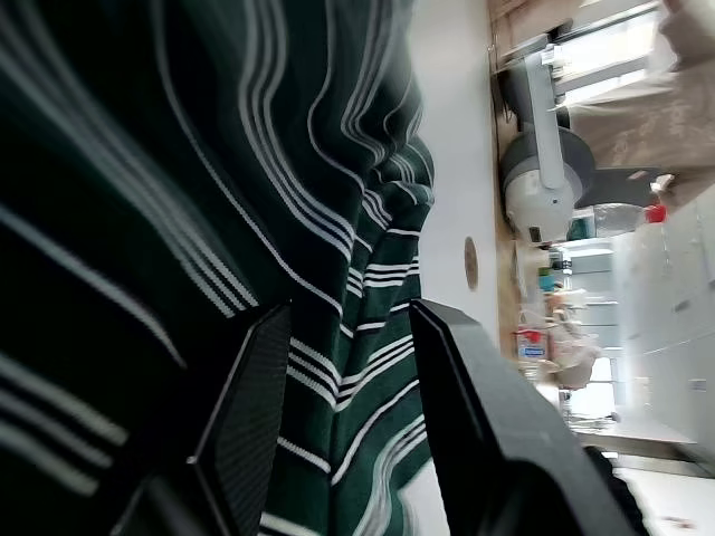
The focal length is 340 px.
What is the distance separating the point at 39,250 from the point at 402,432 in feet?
0.456

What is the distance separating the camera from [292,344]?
106 millimetres

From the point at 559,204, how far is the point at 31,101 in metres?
0.526

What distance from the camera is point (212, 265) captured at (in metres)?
0.087

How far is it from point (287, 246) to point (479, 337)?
0.065m

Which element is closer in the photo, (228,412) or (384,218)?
(228,412)

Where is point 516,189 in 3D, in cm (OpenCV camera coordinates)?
(23.2, -14.1, 49.0)

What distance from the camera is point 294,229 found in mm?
111

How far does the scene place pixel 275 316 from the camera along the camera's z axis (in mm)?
88

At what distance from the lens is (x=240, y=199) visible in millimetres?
95

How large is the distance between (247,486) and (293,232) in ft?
0.235

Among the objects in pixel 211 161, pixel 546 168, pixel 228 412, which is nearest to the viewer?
pixel 228 412

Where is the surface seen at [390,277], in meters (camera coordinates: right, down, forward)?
(0.016, -0.005, 0.158)

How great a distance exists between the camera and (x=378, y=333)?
0.146 meters

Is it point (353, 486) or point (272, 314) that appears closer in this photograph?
point (272, 314)

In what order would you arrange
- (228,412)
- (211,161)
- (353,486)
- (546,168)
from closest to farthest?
(228,412) < (211,161) < (353,486) < (546,168)

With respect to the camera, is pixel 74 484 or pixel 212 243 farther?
pixel 212 243

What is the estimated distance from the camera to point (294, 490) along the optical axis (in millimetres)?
95

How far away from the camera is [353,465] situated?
0.409 feet

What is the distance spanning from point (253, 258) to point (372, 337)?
6.5cm

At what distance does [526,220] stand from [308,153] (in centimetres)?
46.0

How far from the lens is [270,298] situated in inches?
4.00

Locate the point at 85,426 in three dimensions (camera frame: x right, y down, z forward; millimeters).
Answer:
(-52, 27, 65)
